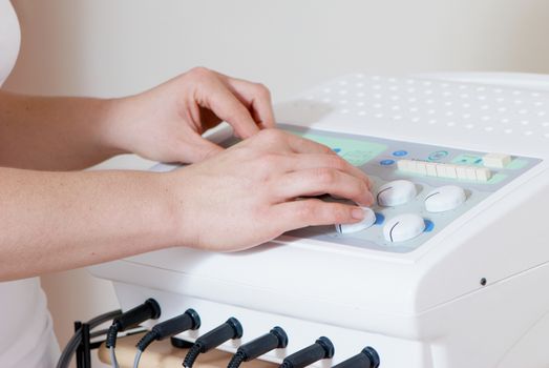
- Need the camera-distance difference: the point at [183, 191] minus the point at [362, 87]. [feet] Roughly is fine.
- Approximately -1 foot.
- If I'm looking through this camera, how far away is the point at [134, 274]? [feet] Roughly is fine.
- Approximately 5 feet.
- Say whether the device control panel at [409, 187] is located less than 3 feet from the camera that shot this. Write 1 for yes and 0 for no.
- 0
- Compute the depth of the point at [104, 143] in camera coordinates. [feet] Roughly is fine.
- Approximately 6 feet.
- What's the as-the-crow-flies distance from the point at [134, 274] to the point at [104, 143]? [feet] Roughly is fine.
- Approximately 1 foot.
